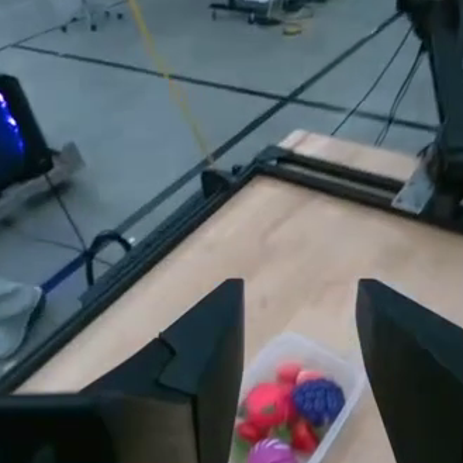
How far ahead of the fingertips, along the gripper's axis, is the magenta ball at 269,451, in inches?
9.9 inches.
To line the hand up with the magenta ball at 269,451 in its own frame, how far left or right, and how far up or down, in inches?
Left 0.2 inches, then down 12.2 inches.
